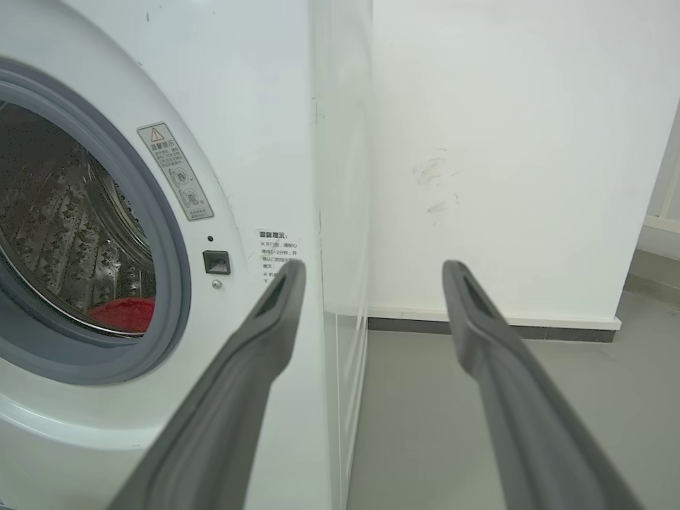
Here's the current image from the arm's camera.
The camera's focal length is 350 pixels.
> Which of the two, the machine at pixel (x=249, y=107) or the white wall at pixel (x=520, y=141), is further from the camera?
The white wall
